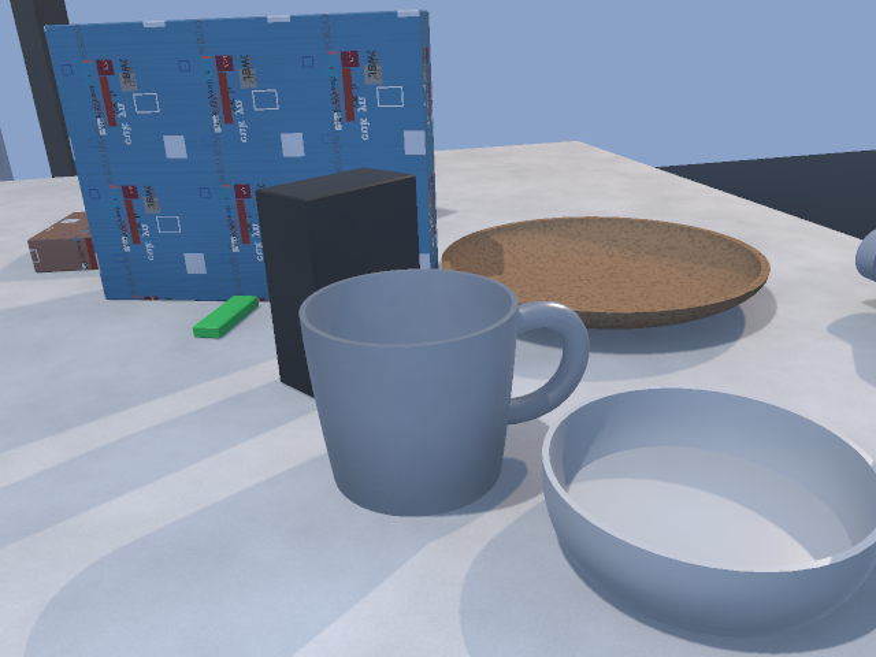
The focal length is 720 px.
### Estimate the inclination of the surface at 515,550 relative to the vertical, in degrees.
90

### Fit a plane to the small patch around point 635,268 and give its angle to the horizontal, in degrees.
0

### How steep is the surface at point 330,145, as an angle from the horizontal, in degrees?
90

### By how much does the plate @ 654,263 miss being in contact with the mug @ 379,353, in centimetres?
7

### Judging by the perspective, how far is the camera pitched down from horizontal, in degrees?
23

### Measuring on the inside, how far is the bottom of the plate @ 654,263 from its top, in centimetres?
2

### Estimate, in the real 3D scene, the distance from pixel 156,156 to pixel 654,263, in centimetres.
32

